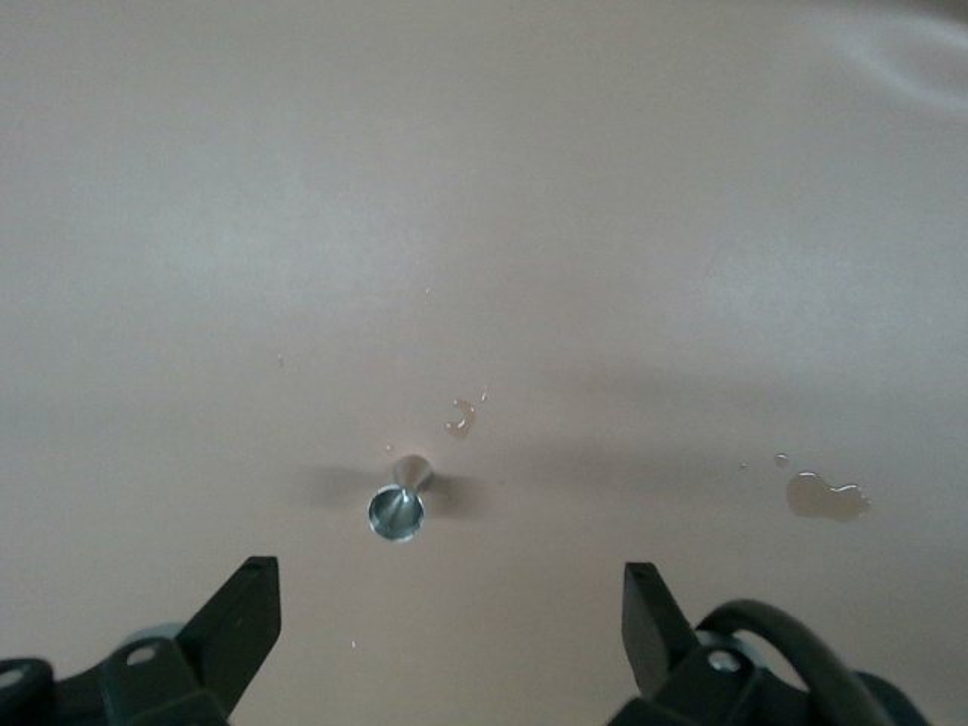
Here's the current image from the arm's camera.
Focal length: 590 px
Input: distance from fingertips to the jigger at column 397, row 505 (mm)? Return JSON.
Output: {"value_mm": 356}
